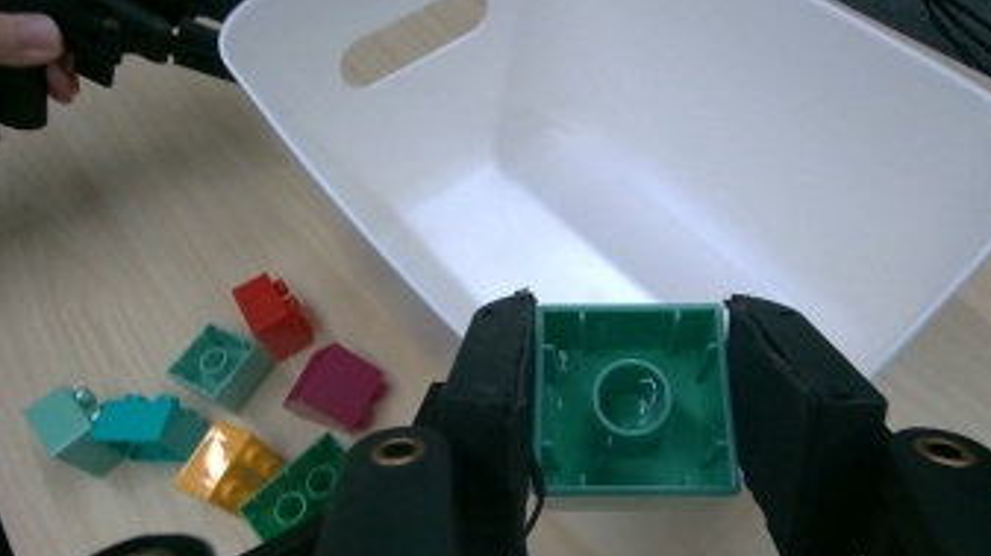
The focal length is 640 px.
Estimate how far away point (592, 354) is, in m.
0.109
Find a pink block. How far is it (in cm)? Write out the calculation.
Location: (339, 383)
Endpoints: (303, 370), (368, 409)
Size in the image = sqrt((368 - 303)^2 + (409 - 370)^2) = 76 px
Real size: about 3.6 cm
Distance from the camera = focal length * real size / size in the image = 640 * 3.6 / 76 = 30.3 cm
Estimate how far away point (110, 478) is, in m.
0.299
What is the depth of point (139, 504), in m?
0.291
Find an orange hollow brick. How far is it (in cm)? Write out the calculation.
Location: (230, 466)
Endpoints: (199, 449), (256, 490)
Size in the image = sqrt((256 - 199)^2 + (490 - 449)^2) = 70 px
Real size: about 3.0 cm
Distance from the camera = focal length * real size / size in the image = 640 * 3.0 / 70 = 27.4 cm
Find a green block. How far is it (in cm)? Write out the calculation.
Location: (224, 366)
Endpoints: (191, 343), (253, 388)
Size in the image = sqrt((253 - 191)^2 + (388 - 343)^2) = 77 px
Real size: about 3.9 cm
Distance from the camera = focal length * real size / size in the image = 640 * 3.9 / 77 = 32.4 cm
